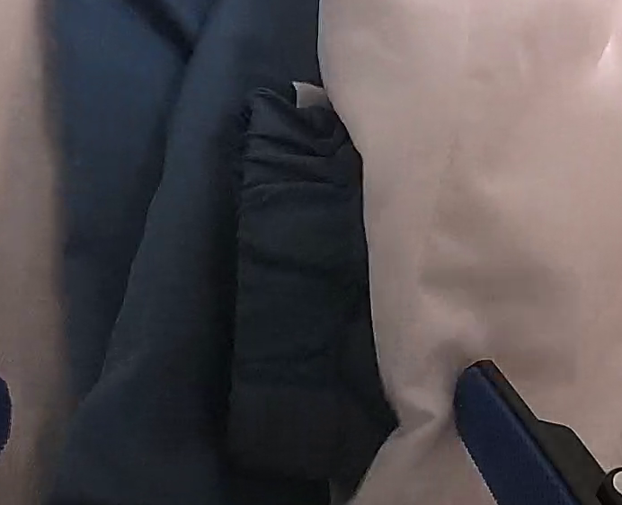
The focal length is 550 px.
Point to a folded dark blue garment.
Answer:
[138,191]

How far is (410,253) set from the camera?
0.431 ft

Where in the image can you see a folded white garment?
(489, 137)

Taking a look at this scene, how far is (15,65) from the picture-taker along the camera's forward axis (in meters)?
0.148

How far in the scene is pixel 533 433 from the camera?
0.090 meters

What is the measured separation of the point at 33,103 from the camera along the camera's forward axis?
0.150 m

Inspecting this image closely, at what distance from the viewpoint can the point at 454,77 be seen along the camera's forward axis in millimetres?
130

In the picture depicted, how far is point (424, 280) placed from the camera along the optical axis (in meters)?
0.131
